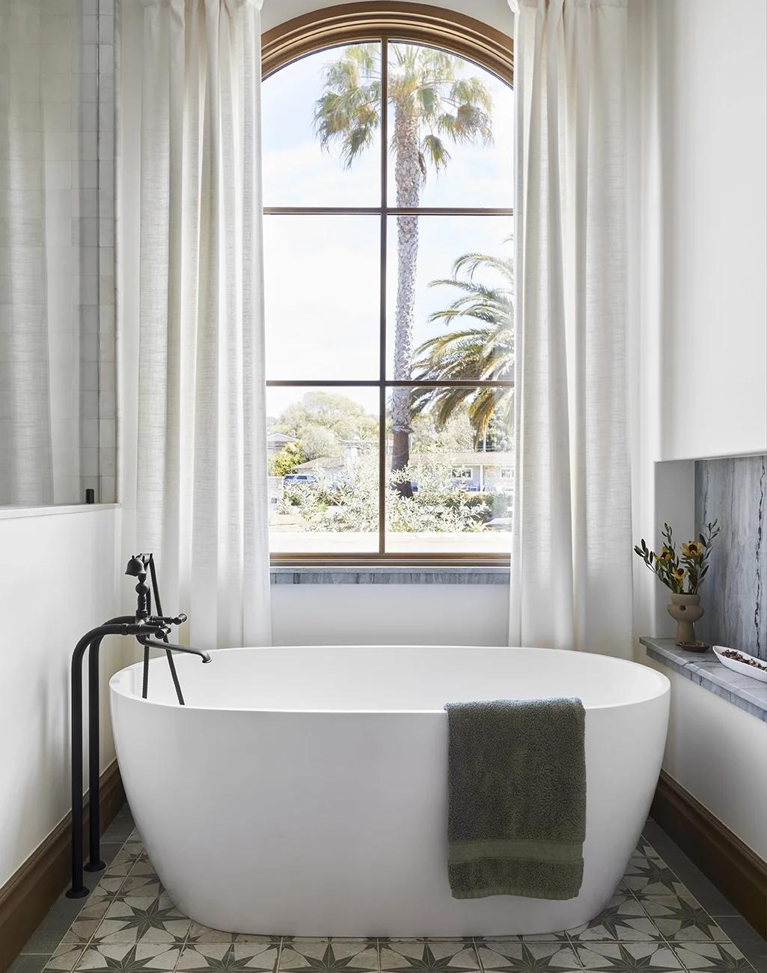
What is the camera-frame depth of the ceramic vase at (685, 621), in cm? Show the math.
Opposite edges: (685, 593), (685, 643)
True span parallel to the image plane ≈ 16.5 cm
Span in pixels = 643 - 593 = 50 px
Focal length ≈ 780 px
Depth = focal length * true span / span in pixels = 780 * 16.5 / 50 = 257.4 cm
